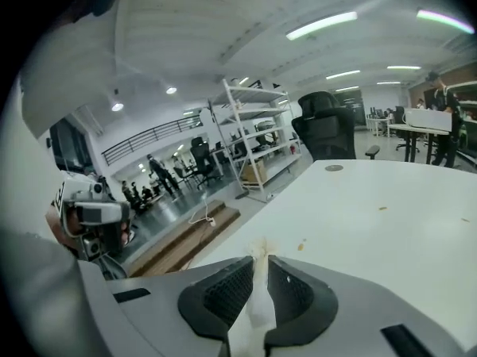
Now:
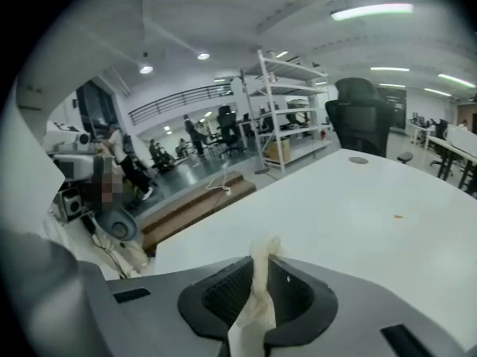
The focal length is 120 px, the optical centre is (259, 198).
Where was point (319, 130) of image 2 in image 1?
[288, 146]
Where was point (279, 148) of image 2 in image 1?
[255, 170]
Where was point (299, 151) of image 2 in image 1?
[274, 169]
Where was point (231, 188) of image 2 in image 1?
[215, 218]
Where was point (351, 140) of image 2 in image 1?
[321, 149]
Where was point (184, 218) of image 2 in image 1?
[171, 258]
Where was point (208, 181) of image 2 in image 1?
[190, 215]
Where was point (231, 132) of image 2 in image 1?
[206, 162]
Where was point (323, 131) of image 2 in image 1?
[292, 146]
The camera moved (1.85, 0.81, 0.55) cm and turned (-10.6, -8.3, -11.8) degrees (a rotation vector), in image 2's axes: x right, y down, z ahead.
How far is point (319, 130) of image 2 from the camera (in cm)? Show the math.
In image 1: (288, 146)
Lens distortion: too large to triangulate
Depth by eye ~ 294.9 cm
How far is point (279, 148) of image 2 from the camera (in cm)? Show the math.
In image 1: (255, 170)
Lens distortion: small
Without the rotation = (255, 170) rotated by (10.6, 8.3, 11.8) degrees = (281, 147)
Parallax in x = 281 - 279 = 2 px, too small to triangulate
Depth by eye ~ 185.6 cm
